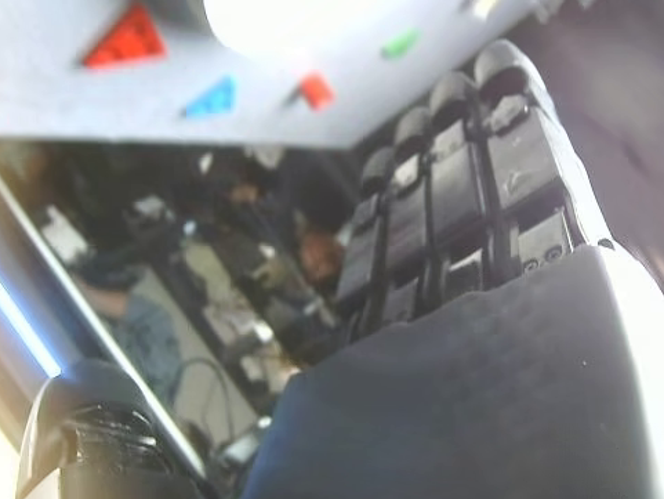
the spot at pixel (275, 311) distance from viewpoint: 2585 mm
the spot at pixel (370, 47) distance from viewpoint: 532 mm
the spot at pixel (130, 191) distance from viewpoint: 1591 mm
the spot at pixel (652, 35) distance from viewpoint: 754 mm
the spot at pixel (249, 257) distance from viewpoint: 2541 mm
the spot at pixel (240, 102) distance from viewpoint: 467 mm
